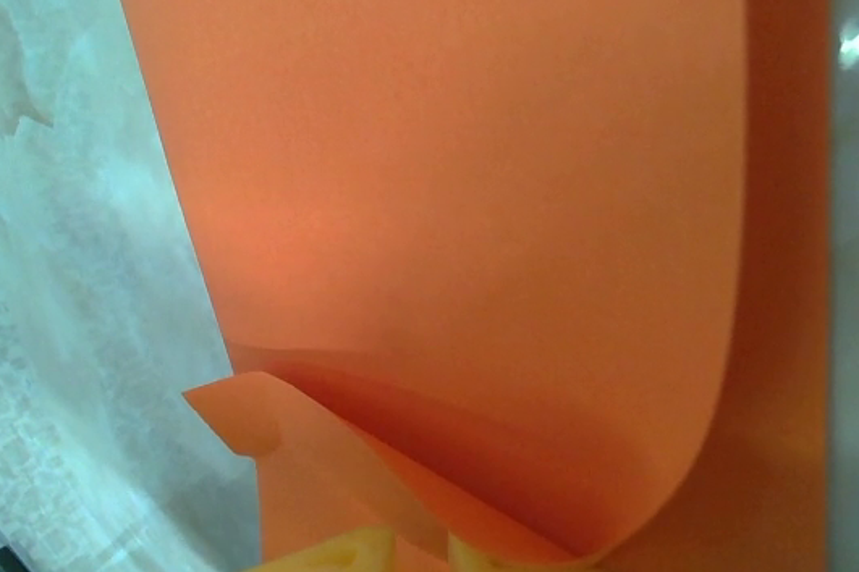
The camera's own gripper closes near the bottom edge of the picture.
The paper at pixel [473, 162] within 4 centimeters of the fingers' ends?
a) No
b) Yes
a

